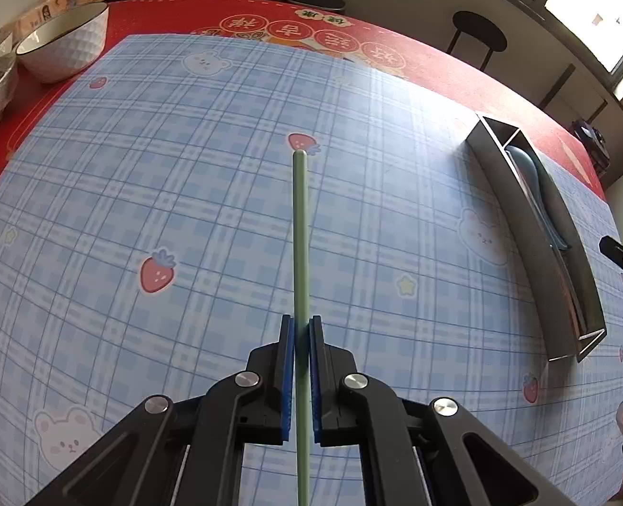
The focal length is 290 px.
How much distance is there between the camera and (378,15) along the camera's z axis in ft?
2.838

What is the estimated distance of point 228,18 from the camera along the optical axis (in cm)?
33.8

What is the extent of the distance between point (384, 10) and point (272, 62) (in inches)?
38.55

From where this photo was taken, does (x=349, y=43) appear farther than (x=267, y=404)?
Yes

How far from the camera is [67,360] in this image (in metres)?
0.133

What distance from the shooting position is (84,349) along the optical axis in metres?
0.140

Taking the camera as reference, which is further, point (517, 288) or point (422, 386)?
point (517, 288)

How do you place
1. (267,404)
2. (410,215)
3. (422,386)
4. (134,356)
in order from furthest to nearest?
(410,215), (422,386), (134,356), (267,404)

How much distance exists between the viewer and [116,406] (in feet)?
0.432

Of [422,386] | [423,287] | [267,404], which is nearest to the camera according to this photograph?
[267,404]

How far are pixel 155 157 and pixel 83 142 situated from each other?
0.300 ft

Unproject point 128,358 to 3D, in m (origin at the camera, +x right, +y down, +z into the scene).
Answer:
(-0.112, 0.065, 0.147)

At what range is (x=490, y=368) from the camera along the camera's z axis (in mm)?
190

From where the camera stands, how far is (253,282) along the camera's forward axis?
0.184 metres

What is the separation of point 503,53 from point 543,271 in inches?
49.38

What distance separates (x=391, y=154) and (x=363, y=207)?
0.074m

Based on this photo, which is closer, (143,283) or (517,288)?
(143,283)

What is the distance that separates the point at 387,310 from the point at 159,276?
154 millimetres

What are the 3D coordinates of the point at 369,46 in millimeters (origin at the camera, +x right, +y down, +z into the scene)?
(93, -316, 362)

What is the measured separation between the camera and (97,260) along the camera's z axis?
165 millimetres

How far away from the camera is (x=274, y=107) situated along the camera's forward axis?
0.256m

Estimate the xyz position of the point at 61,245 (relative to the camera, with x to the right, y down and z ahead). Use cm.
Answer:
(-18.8, -0.5, 16.1)

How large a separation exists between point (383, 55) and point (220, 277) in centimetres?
39.4
